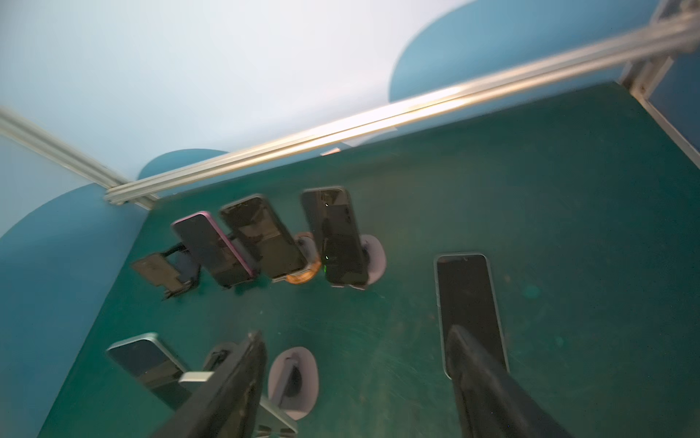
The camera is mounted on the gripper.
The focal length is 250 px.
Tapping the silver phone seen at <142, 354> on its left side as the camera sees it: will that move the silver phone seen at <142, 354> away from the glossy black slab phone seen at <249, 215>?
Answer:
No
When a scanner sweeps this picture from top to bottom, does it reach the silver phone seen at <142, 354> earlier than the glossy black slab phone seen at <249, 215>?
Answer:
No
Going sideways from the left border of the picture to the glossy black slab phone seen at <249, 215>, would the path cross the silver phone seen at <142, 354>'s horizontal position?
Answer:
Yes
